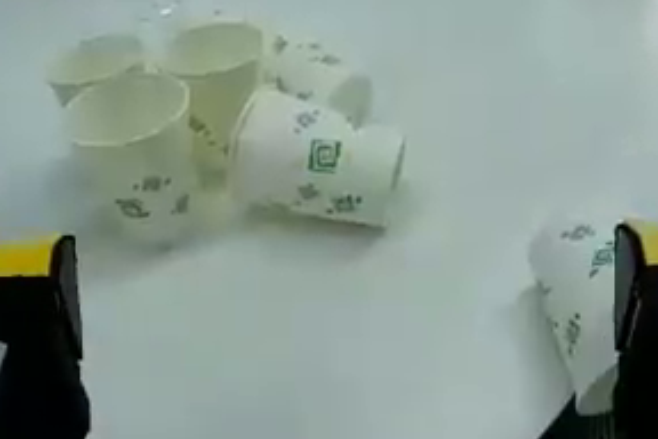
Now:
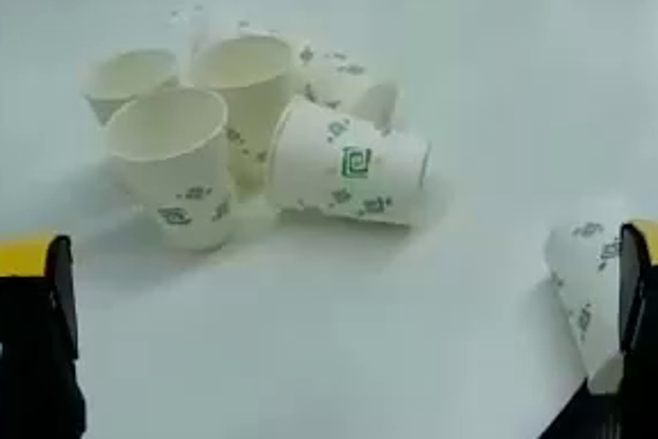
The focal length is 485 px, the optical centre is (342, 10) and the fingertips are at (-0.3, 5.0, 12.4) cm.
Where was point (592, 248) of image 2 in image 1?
[583, 253]
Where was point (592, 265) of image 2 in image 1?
[582, 272]
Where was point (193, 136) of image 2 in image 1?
[151, 122]
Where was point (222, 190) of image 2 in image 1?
[183, 182]
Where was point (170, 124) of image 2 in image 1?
[129, 110]
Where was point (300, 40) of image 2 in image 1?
[273, 29]
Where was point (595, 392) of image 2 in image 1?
[583, 412]
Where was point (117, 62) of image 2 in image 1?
[82, 48]
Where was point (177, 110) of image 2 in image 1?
[136, 96]
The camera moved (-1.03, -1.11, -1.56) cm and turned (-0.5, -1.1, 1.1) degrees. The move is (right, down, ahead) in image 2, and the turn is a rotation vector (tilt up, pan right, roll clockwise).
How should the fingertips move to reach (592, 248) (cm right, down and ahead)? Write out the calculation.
In image 1: (583, 253)
Lens distortion: too large to triangulate
Depth by eye ≈ 18.0 cm
Right of the camera ≈ 11.4 cm
Down from the camera ≈ 10.8 cm
Offset = (right, down, depth) − fingertips = (11.4, 10.8, 18.0) − (-0.3, 5.0, 12.4) = (11.7, 5.8, 5.6) cm
Between the fingers? no
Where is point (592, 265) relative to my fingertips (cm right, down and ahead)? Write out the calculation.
In image 1: (582, 272)
Lens distortion: too large to triangulate
Depth by eye ≈ 17.3 cm
Right of the camera ≈ 11.1 cm
Down from the camera ≈ 11.3 cm
Offset = (right, down, depth) − fingertips = (11.1, 11.3, 17.3) − (-0.3, 5.0, 12.4) = (11.4, 6.3, 4.9) cm
Between the fingers? no
